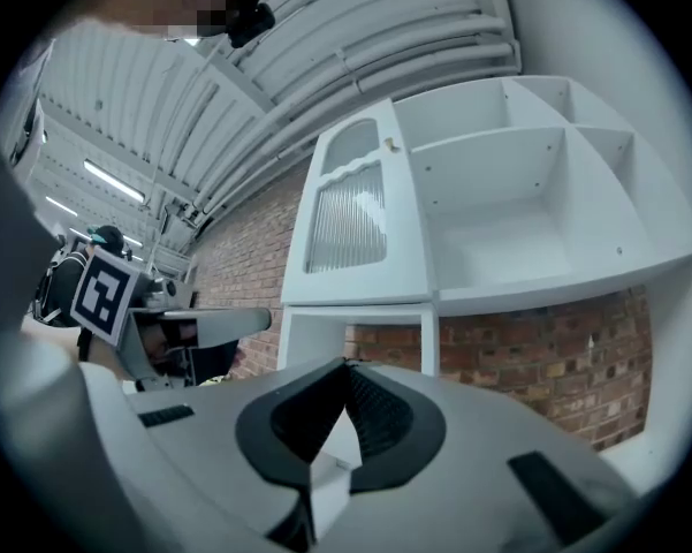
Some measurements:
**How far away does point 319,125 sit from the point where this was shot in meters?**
I'd estimate 1.006 metres.

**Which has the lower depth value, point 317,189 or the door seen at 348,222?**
Pretty sure it's the door seen at 348,222.

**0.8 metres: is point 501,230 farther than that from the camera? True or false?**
False.

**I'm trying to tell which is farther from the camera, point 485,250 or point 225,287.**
Point 225,287 is farther.

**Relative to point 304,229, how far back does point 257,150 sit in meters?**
1.113 metres more distance.

